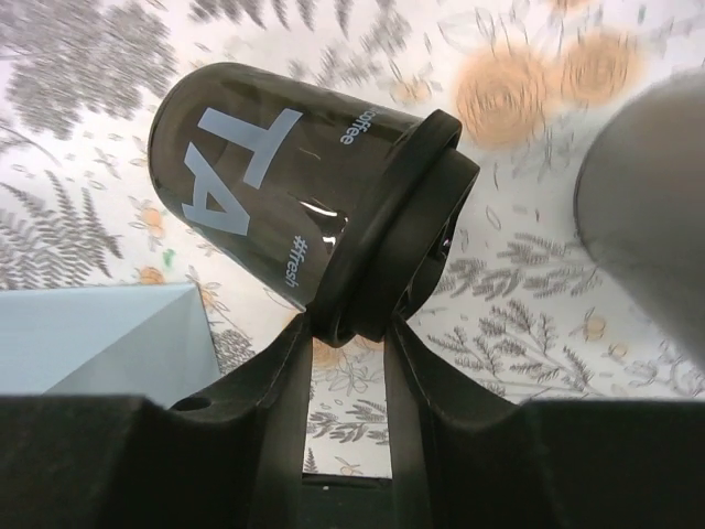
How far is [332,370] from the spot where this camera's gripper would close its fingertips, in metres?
0.14

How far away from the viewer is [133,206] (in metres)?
0.27

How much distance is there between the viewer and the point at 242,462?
54 millimetres

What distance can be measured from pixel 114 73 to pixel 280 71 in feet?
0.33

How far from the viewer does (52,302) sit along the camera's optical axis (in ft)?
0.93

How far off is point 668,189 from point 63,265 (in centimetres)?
34.6

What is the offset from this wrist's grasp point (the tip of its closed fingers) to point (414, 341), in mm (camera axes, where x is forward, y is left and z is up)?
(-34, -18, 0)

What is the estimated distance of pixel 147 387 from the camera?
0.803 ft

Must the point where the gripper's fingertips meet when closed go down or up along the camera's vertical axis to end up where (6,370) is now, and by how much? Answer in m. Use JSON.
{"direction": "down", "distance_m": 0.028}

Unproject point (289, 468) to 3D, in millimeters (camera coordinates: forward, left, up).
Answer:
(87, 13, -40)

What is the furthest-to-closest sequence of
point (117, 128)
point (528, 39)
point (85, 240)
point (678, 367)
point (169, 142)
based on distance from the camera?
point (85, 240) > point (117, 128) > point (678, 367) > point (528, 39) > point (169, 142)

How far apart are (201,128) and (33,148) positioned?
0.682 feet

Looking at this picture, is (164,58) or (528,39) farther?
(164,58)

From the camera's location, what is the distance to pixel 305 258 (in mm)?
124

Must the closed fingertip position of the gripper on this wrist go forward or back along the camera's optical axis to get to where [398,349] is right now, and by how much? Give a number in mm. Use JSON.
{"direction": "back", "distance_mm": 39}

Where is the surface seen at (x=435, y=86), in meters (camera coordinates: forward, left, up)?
(0.210, -0.040, 0.089)

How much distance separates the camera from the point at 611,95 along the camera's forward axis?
0.638 feet

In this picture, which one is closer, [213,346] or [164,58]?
[164,58]

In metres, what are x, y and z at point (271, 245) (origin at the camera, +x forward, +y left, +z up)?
(0.130, 0.024, 0.007)

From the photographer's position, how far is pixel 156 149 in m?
0.15

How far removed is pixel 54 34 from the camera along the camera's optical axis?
0.806 ft

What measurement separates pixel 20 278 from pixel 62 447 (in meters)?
0.36

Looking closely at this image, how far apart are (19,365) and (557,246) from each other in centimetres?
27.2

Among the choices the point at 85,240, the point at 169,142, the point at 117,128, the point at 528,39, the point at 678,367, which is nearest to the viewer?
the point at 169,142

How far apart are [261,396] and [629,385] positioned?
0.775 feet

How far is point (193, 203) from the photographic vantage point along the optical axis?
0.477 feet

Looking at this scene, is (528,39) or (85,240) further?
(85,240)
